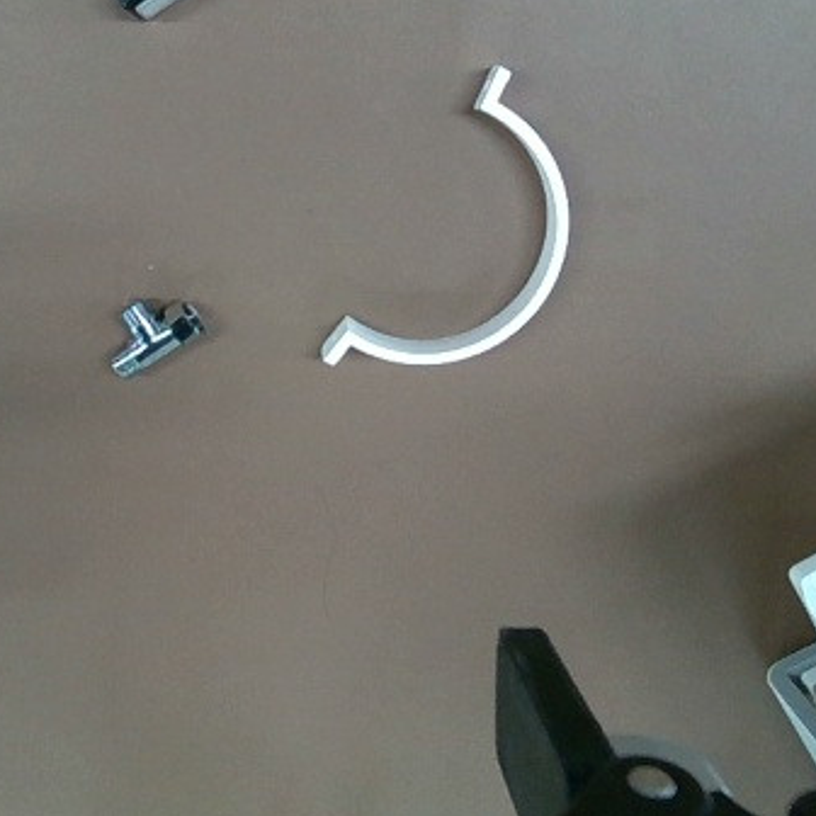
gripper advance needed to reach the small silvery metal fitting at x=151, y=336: 39 cm
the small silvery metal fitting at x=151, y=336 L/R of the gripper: left
